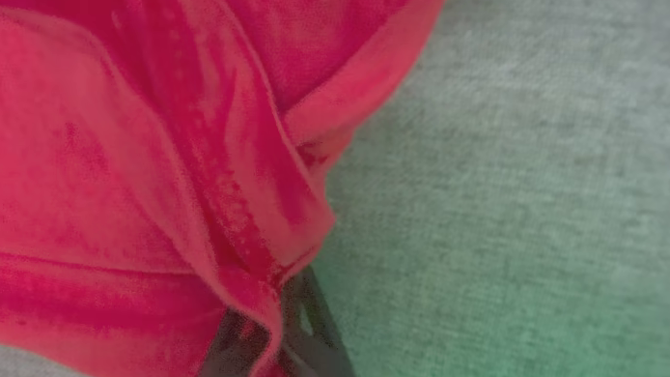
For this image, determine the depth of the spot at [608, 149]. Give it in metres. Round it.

About 0.08 metres.

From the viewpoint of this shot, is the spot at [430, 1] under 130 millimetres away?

Yes.

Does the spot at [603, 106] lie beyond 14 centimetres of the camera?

No.

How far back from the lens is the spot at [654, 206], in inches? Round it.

About 3 inches.

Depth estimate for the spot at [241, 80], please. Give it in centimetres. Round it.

About 7 centimetres.

